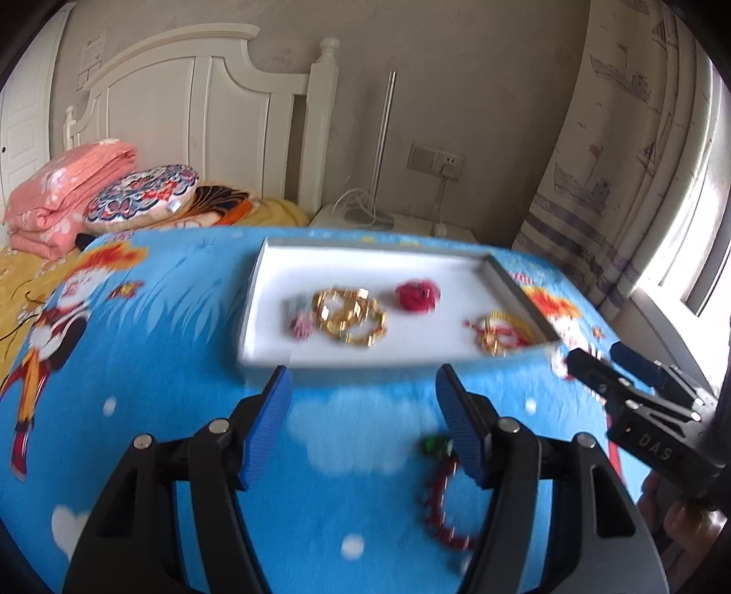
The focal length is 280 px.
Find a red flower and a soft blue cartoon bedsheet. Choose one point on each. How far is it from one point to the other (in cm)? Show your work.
Red flower: at (417, 295), depth: about 26.2 cm
Soft blue cartoon bedsheet: at (128, 351), depth: about 17.1 cm
Gap in the image plane: about 25.2 cm
Depth gap = 26.2 - 17.1 = 9.1 cm
Straight-line distance = sqrt(gap in the image plane^2 + depth gap^2) = sqrt(25.2^2 + 9.1^2) = 26.8 cm
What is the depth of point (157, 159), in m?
0.764
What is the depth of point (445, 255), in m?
0.342
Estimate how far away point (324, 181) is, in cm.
86.0
